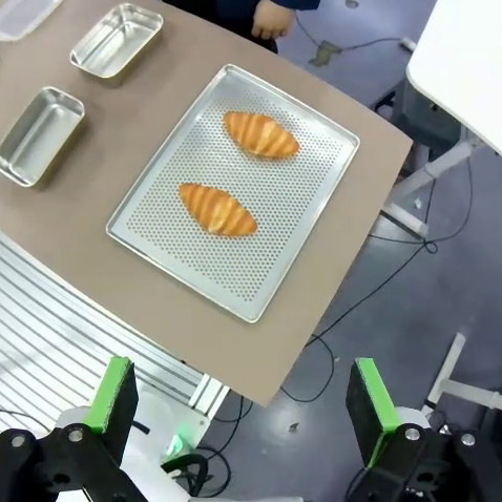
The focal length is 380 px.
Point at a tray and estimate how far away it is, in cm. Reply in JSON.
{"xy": [253, 260], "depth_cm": 65.3}
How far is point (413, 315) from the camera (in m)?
1.610
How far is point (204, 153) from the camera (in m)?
0.672
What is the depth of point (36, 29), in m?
0.681
